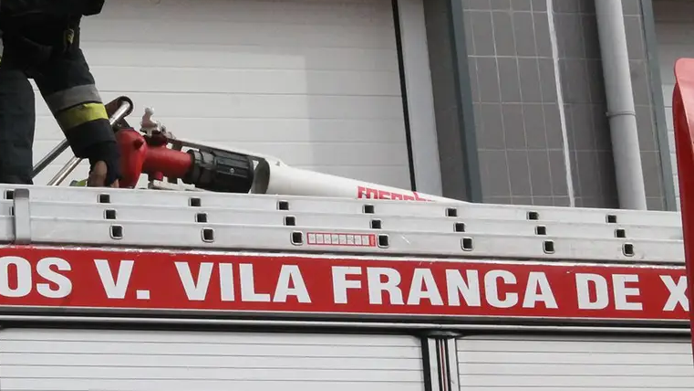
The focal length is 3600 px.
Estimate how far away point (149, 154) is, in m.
14.055
